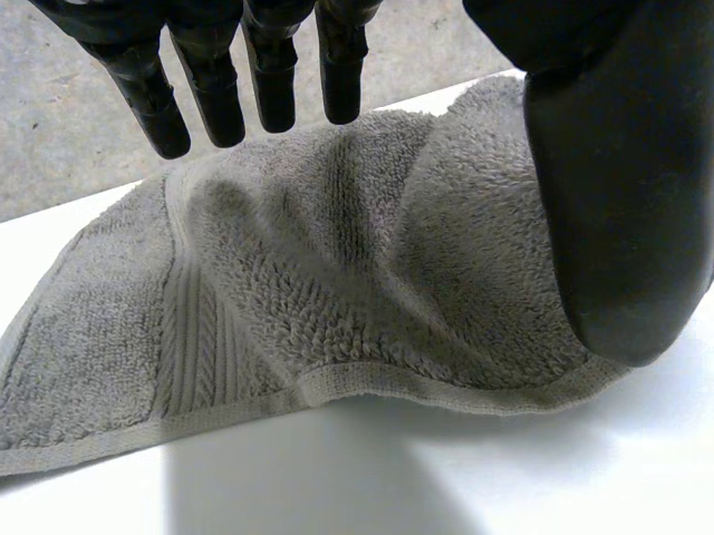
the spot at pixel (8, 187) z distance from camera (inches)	21.6
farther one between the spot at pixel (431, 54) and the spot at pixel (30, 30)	spot at pixel (431, 54)
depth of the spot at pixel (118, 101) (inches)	22.6
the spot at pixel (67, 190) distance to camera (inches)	22.8
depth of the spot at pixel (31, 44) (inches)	20.3
